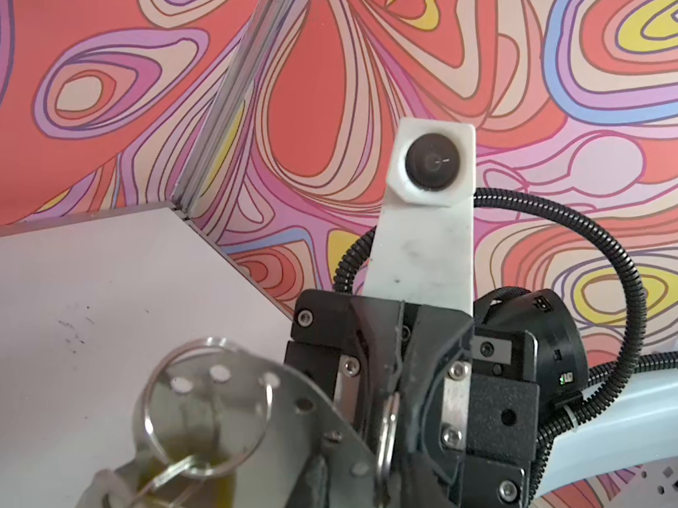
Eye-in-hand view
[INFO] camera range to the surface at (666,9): 54.6 centimetres
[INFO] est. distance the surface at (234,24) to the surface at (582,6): 54.5 centimetres
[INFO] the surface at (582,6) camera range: 58.6 centimetres
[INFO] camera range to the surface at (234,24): 75.7 centimetres
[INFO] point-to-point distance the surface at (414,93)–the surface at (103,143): 48.9 centimetres
